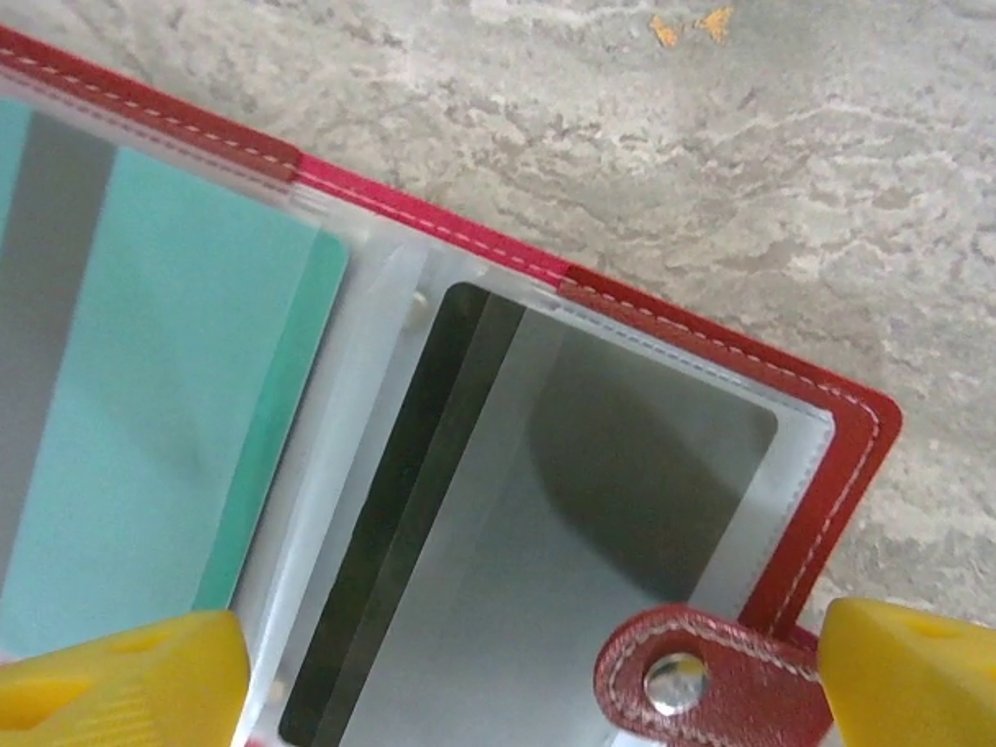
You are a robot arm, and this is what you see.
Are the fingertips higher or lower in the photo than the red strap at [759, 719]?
higher
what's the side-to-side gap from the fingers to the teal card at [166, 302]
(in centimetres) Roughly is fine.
5 cm to the left
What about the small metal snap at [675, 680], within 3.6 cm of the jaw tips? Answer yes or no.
yes
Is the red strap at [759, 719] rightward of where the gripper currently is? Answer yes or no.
yes
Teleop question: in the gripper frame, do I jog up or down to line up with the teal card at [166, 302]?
up
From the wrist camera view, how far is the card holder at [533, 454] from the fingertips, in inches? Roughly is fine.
~1 in
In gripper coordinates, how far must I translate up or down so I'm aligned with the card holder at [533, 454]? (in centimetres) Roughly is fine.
2 cm up
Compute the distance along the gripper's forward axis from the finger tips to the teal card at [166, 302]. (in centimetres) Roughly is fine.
~2 cm
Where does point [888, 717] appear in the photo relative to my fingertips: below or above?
below
